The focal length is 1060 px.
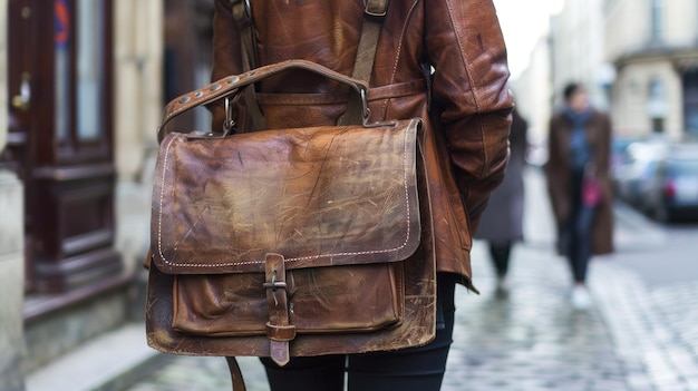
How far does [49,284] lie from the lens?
6.46m

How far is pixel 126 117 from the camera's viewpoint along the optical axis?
7.80 m

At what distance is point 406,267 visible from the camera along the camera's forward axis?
2.16 meters

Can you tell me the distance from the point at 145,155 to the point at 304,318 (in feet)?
19.6

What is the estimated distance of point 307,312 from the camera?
6.97 feet

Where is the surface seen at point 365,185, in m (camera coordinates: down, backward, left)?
(-0.02, -2.16, -0.03)

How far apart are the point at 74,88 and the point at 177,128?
122 inches

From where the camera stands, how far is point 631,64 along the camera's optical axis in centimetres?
5309

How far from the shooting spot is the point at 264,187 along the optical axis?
7.23ft

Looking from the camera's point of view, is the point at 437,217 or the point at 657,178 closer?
the point at 437,217

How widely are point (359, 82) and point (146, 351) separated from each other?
14.6 ft

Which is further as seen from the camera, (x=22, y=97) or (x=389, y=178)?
(x=22, y=97)

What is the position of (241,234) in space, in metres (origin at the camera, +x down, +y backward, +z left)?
(0.08, -2.19, 0.22)

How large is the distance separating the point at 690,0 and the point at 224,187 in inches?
2024

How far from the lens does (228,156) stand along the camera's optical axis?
2.25 meters

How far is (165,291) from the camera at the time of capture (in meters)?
2.26

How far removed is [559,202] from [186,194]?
275 inches

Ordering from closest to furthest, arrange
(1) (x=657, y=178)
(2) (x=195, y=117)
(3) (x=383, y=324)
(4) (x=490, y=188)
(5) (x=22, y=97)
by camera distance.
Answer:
(3) (x=383, y=324) → (4) (x=490, y=188) → (5) (x=22, y=97) → (2) (x=195, y=117) → (1) (x=657, y=178)

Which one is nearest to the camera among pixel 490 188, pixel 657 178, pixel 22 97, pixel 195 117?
pixel 490 188

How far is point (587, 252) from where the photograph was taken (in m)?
8.64

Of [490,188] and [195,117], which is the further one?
[195,117]

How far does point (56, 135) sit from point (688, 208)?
13776 mm

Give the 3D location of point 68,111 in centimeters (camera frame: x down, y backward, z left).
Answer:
(-55, -701, 185)
